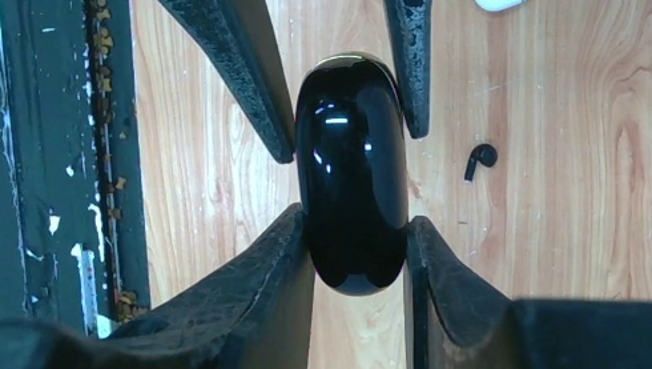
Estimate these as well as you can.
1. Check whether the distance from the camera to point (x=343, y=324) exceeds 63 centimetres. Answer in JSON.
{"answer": false}
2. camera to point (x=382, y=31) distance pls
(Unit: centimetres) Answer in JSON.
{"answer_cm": 40.1}
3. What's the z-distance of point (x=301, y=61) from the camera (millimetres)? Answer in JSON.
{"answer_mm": 413}
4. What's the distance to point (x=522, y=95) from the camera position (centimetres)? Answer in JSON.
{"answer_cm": 39.6}
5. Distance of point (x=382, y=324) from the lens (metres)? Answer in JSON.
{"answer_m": 0.443}
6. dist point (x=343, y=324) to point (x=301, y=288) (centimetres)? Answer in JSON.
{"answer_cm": 33.9}
